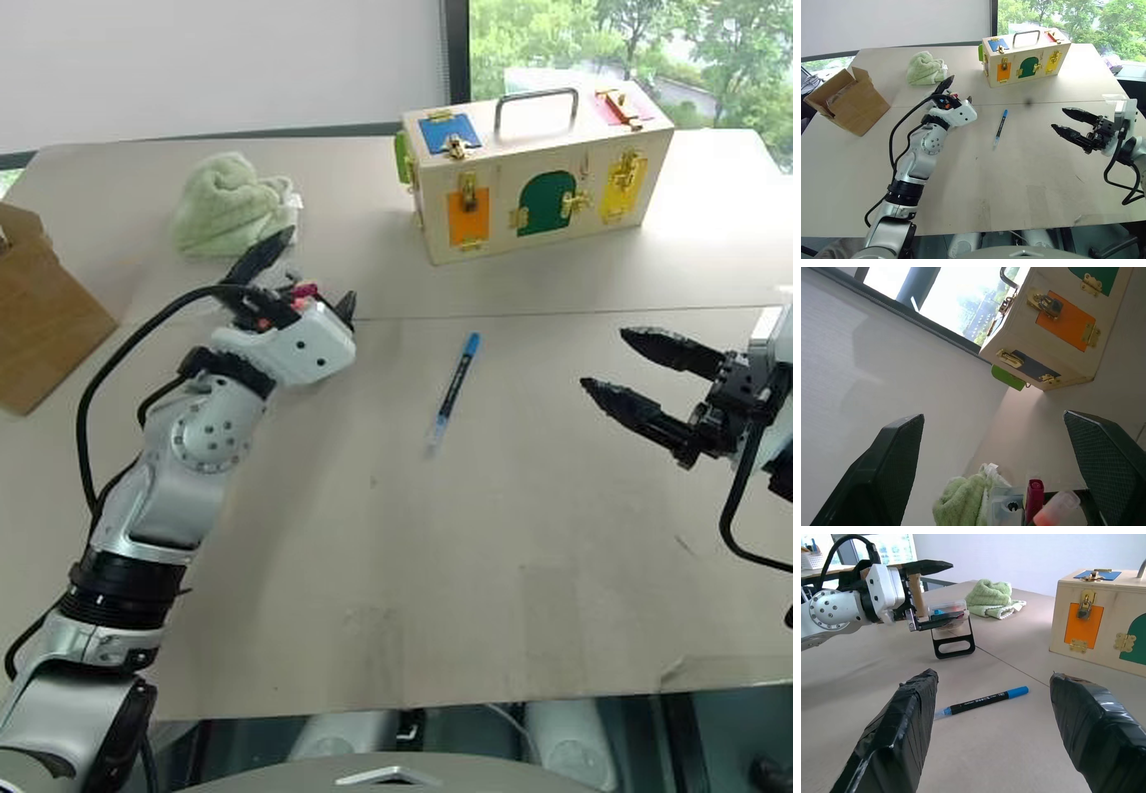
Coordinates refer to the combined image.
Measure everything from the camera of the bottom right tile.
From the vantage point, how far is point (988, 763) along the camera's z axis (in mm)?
222

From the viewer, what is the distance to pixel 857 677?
37.8 cm

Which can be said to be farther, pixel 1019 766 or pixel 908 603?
pixel 908 603

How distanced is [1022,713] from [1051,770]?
0.08 metres

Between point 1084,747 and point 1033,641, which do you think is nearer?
point 1084,747

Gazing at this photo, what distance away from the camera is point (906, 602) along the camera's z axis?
0.30 metres

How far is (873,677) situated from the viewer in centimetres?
37.6

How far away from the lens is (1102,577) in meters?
0.30

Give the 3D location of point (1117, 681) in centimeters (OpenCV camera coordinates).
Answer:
(21.8, 2.6, 31.2)

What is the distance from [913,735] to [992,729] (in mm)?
209

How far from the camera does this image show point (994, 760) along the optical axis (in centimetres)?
22.5

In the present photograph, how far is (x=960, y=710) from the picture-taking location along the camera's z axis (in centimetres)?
28.2

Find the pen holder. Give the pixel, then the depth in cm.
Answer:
[949, 623], 38.1 cm

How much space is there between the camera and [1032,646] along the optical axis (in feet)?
1.37

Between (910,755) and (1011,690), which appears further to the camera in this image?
(1011,690)

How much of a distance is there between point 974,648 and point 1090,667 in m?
0.20

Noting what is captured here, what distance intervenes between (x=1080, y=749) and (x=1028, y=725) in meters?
0.20

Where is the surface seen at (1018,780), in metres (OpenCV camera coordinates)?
(0.046, 0.114, 0.206)
